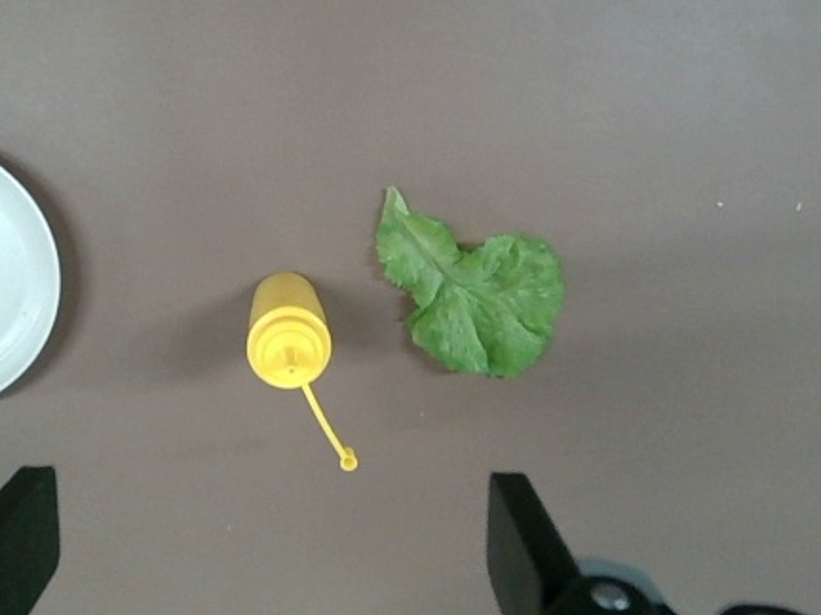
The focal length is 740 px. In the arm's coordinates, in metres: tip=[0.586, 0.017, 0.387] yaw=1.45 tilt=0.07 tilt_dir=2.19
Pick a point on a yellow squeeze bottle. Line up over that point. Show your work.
Yellow squeeze bottle: at (287, 333)
Going straight down, the gripper lands at: (281, 266)
Error right in the picture ≈ 0.003 m
Error up in the picture ≈ -0.018 m
Picture right, in the arm's axes = (cos(yaw), sin(yaw)) = (cos(1.45), sin(1.45)) = (0.121, 0.993)
Picture up, in the arm's axes = (-sin(yaw), cos(yaw)) = (-0.993, 0.121)
Move = error right × picture right + error up × picture up = 0.003 × (0.121, 0.993) + (-0.018) × (-0.993, 0.121) = (0.018, 0.001) m
Target = tip + move = (0.586, 0.017) + (0.018, 0.001) = (0.604, 0.018) m
Length of the move = √(0.018² + 0.001²) = 0.018 m
Already lined up (within 0.02 m)? 0.018 < 0.02, so yes
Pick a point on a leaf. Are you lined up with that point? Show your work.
Leaf: at (489, 298)
Going straight down, the gripper lands at: (281, 266)
Error right in the picture ≈ 0.155 m
Error up in the picture ≈ -0.027 m
Picture right, in the arm's axes = (cos(yaw), sin(yaw)) = (cos(1.45), sin(1.45)) = (0.121, 0.993)
Picture up, in the arm's axes = (-sin(yaw), cos(yaw)) = (-0.993, 0.121)
Move = error right × picture right + error up × picture up = 0.155 × (0.121, 0.993) + (-0.027) × (-0.993, 0.121) = (0.046, 0.151) m
Target = tip + move = (0.586, 0.017) + (0.046, 0.151) = (0.632, 0.168) m
Length of the move = √(0.046² + 0.151²) = 0.158 m
Lined up (within 0.02 m)? 0.158 ≥ 0.02, so no
